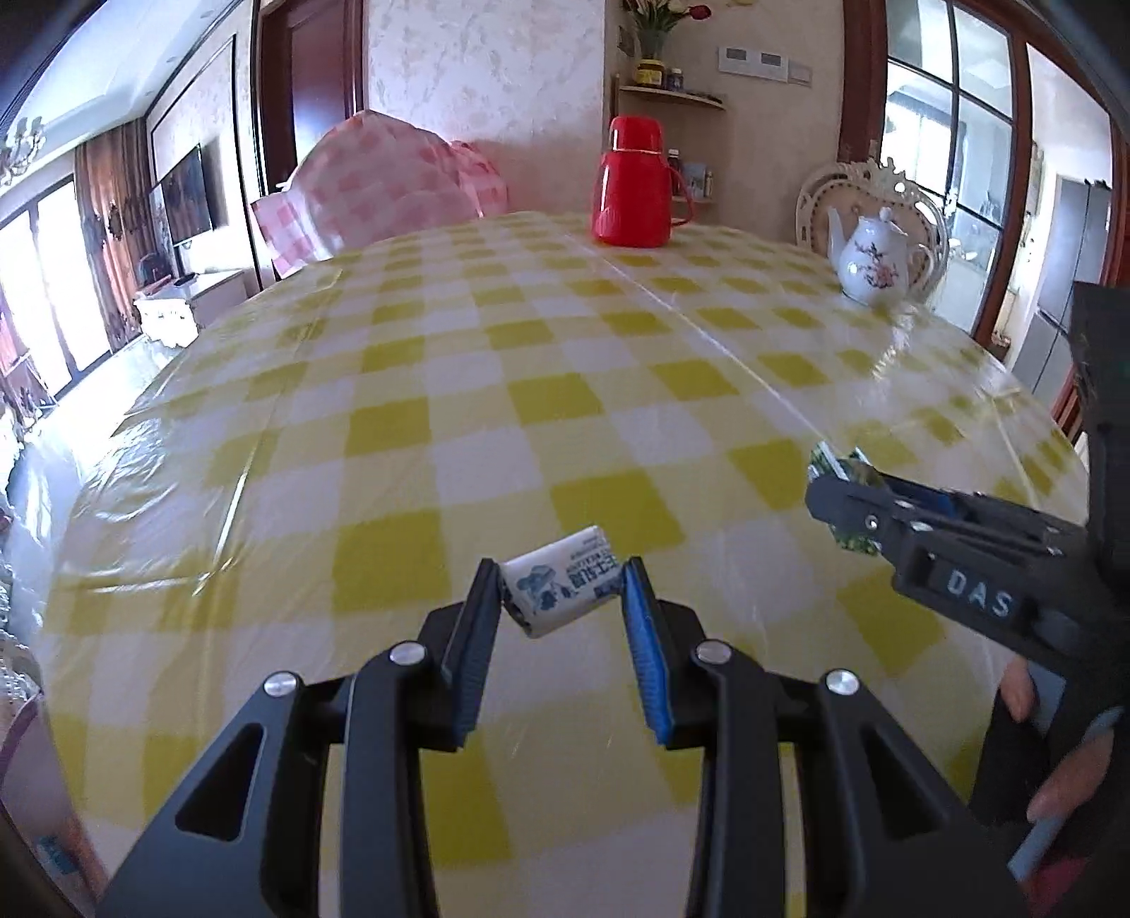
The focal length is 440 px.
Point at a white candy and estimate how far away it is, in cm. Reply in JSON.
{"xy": [561, 589], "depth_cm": 11.6}
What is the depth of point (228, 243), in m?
2.10
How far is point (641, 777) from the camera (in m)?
0.12
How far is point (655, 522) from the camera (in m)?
0.22
